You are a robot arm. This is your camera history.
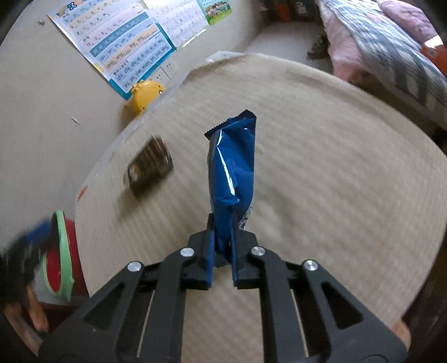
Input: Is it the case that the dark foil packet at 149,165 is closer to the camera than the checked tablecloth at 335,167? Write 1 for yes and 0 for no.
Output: 0
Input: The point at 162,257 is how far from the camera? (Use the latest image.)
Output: 16.6 cm.
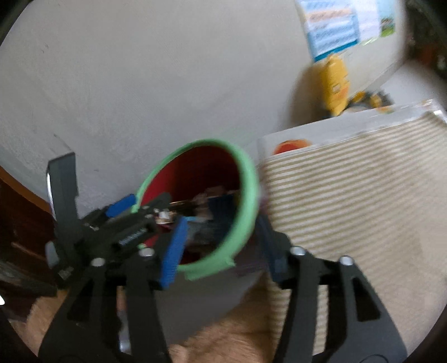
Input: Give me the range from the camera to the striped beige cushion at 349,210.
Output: 17.9 cm.
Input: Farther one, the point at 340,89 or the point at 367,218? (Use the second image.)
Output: The point at 340,89.
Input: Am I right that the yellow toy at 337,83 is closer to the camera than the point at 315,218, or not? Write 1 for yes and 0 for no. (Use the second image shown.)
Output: 0
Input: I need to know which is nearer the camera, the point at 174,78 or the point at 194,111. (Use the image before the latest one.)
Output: The point at 194,111.
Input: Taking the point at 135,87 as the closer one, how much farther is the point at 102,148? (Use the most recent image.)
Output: 6.1 cm.
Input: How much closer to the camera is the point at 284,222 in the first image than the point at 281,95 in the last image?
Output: 36.9 cm.
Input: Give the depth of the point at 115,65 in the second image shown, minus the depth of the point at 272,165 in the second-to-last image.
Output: 10.3 cm.
